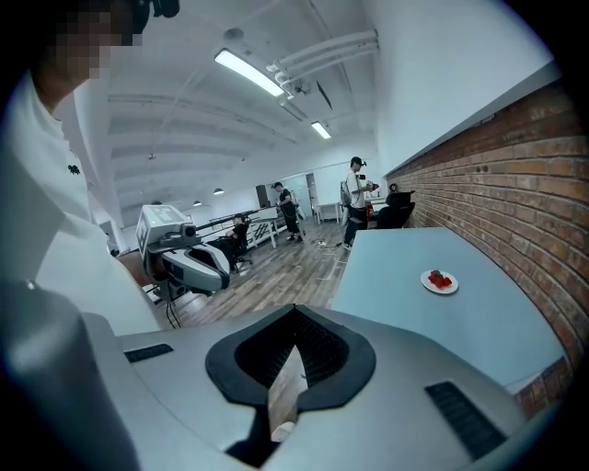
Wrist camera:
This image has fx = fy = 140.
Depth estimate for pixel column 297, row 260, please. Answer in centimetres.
Pixel column 297, row 260 sits about 246.9 cm away.

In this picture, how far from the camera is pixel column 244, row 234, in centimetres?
It's roughly 257.3 cm from the lens.

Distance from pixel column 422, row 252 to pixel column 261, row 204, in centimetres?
approx 486.6 cm

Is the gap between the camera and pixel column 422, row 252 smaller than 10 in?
No.

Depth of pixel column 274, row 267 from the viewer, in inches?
Approximately 95.3 in.

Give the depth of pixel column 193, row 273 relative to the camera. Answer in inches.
Around 6.0 in.

